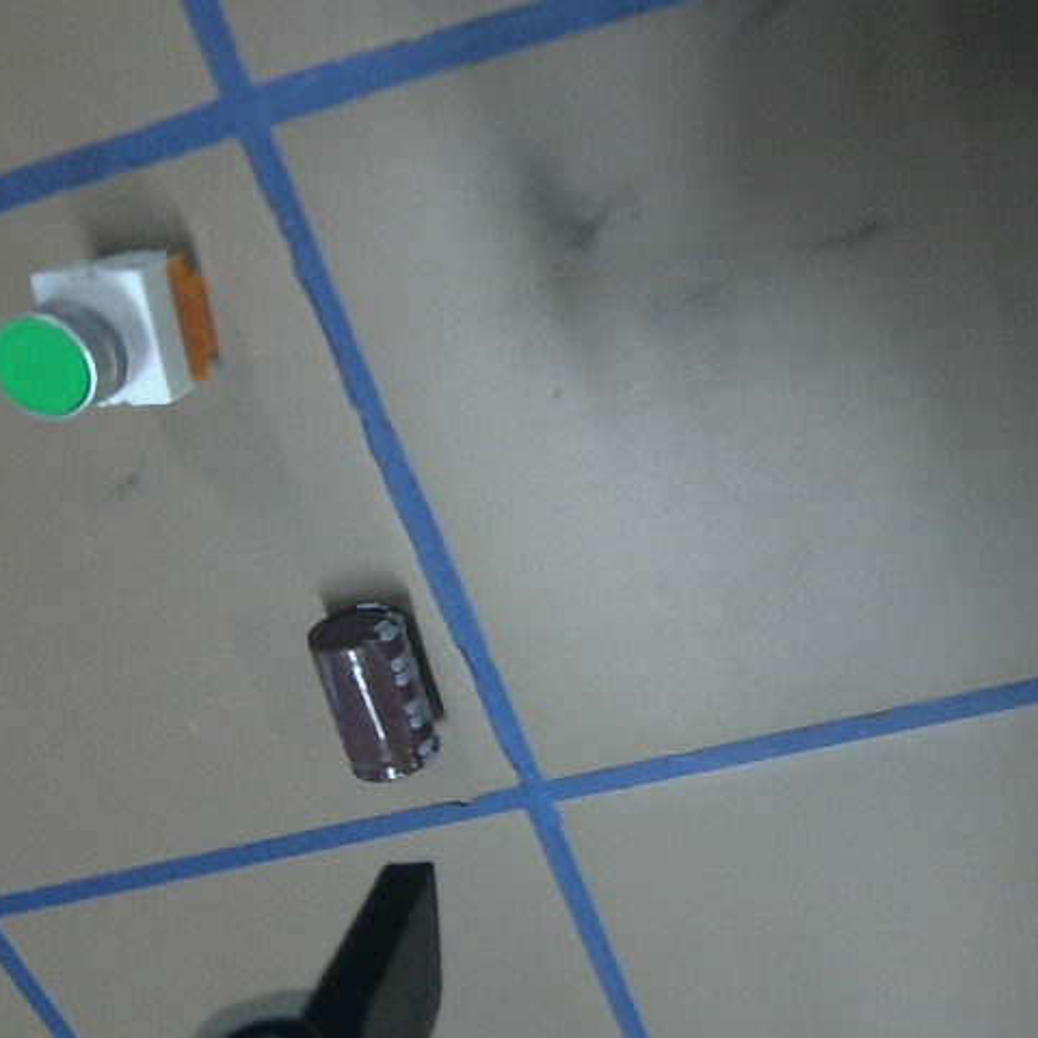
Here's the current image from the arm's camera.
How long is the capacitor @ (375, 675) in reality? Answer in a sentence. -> The estimate for the length of the capacitor @ (375, 675) is 56 mm.
